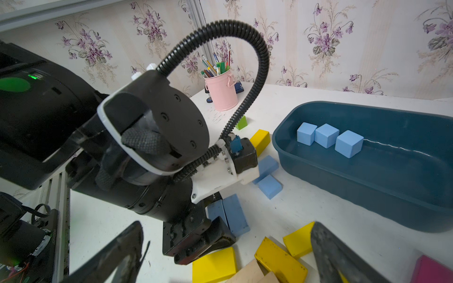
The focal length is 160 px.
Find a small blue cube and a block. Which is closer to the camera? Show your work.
Small blue cube: pixel (350, 140), depth ≈ 28.8 cm
Block: pixel (290, 271), depth ≈ 19.0 cm
Depths: 19.0 < 28.8
Closer to the camera: block
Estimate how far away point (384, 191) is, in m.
0.187
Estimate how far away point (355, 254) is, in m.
0.065
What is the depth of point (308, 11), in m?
0.452
